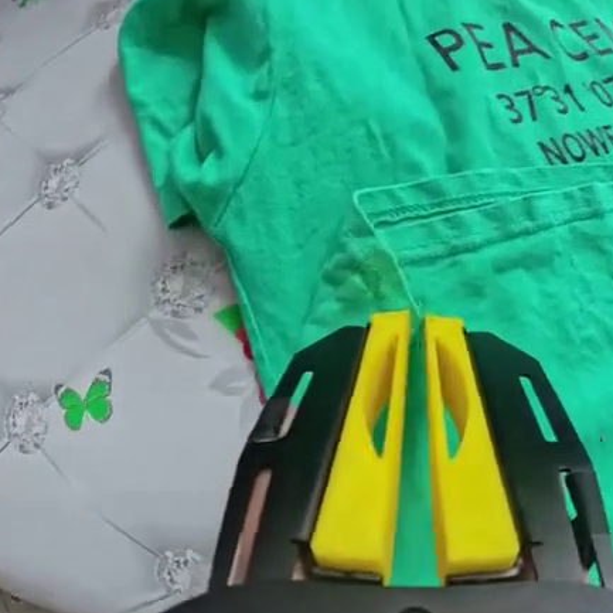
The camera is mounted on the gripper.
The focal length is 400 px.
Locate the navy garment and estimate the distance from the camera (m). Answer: This image doesn't seem to have a navy garment in it.
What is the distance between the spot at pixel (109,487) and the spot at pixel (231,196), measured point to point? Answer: 0.160 m
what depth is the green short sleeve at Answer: 0.199 m
